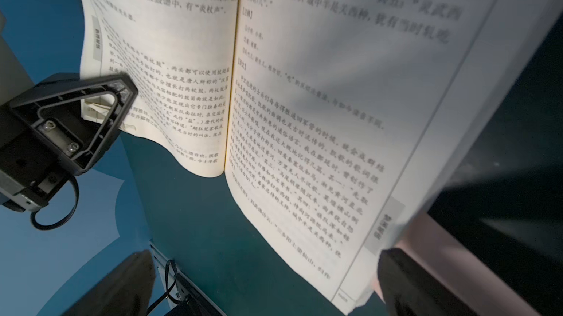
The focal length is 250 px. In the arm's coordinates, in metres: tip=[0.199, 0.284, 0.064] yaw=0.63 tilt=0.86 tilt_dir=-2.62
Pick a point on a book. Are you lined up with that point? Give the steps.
Book: at (324, 52)
Going straight down, the gripper lands at: (334, 215)
Offset right in the picture ≈ -0.013 m
Offset up in the picture ≈ 0.074 m
Picture right, in the arm's axes = (cos(yaw), sin(yaw)) = (cos(0.63), sin(0.63)) = (0.808, 0.589)
Picture up, in the arm's axes = (-sin(yaw), cos(yaw)) = (-0.589, 0.808)
Move = offset right × picture right + offset up × picture up = -0.013 × (0.808, 0.589) + 0.074 × (-0.589, 0.808) = (-0.054, 0.052) m
Goal = tip + move = (0.199, 0.284) + (-0.054, 0.052) = (0.145, 0.336) m
Length of the move = √((-0.054)² + 0.052²) = 0.075 m
Lined up (within 0.02 m)? 0.075 ≥ 0.02, so no
